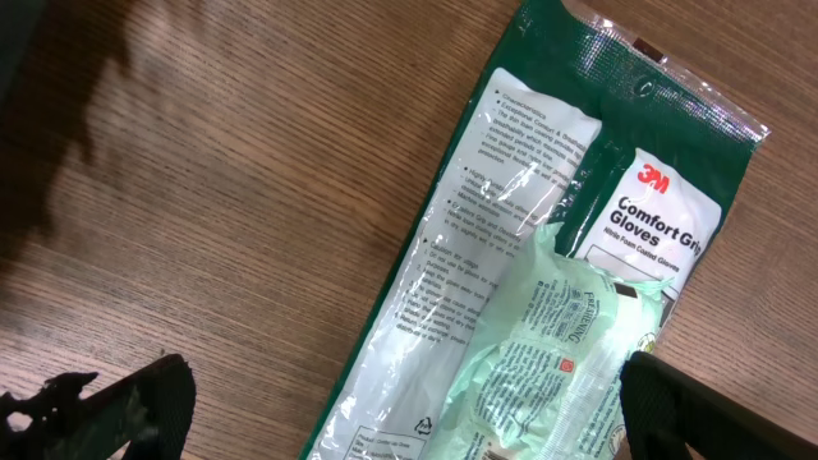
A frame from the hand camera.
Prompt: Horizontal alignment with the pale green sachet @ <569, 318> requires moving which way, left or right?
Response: In this image, the pale green sachet @ <569, 318> sits on the gripper's right.

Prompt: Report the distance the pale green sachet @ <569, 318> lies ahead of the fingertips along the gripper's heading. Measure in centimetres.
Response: Along where the gripper points, the separation between its tips and the pale green sachet @ <569, 318> is 4.9 cm.

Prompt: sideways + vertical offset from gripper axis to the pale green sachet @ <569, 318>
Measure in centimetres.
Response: The in-plane displacement from the gripper axis to the pale green sachet @ <569, 318> amounts to 5.8 cm right and 2.2 cm down.

